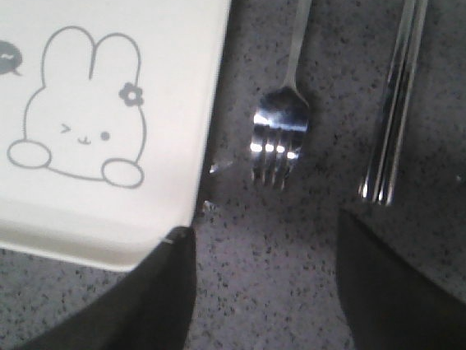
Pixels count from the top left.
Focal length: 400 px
- Sideways direction to move the gripper away from the white plate located at (116,35)?
- Right.
- The fork located at (282,114) stays put; if you carried the white plate located at (116,35) there, would you move it right or left across the image?
- Right.
- In the photo, which way is away from the fork located at (282,114) for the gripper, vertically speaking?
- Down.
- In image coordinates, must the fork located at (282,114) move up or down to reach the white plate located at (116,35)?
- Up.
- Is 0.07 metres forward too short, in the sense that the gripper's fingertips would stop short of the white plate located at (116,35)? Return a boolean.
- True
